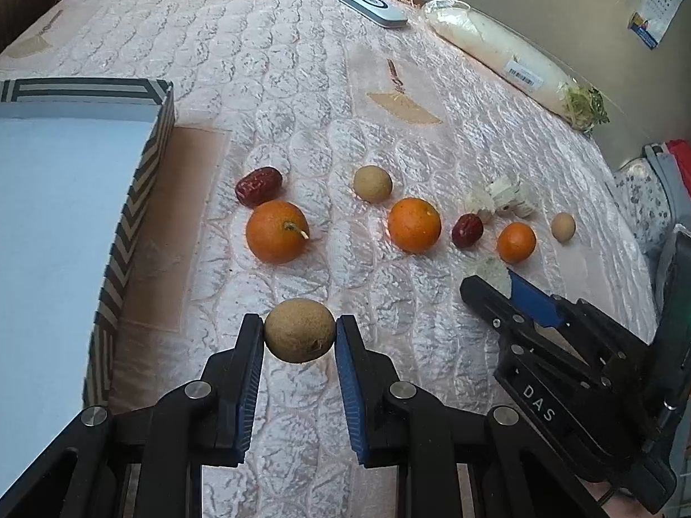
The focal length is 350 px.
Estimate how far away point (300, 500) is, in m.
0.13
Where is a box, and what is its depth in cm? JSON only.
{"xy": [22, 238], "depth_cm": 15.5}
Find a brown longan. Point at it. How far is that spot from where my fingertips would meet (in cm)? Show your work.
Where the fingertips would meet: at (296, 335), depth ~ 13.1 cm
Brown longan: at (300, 338), depth ~ 11.1 cm
Ahead = object depth - fingertip depth = 11.1 - 13.1 = -2.0 cm
Right of the fingertips ~ 0.2 cm
Down from the fingertips ~ -0.4 cm
Distance = sqrt(ahead**2 + right**2 + down**2) = sqrt((-2.0)**2 + 0.2**2 + (-0.4)**2) = 2.0 cm
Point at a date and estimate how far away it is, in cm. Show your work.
Pixel: (258, 186)
Edges: (236, 196), (283, 176)
Span in the image = sqrt((283 - 236)**2 + (196 - 176)**2) = 51 px
True span ~ 3.0 cm
Distance from the camera = focal length * true span / span in the image = 350 * 3.0 / 51 = 20.6 cm
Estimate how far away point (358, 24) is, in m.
0.35
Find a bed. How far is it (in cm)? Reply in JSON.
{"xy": [280, 64], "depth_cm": 27.4}
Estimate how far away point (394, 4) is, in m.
0.42
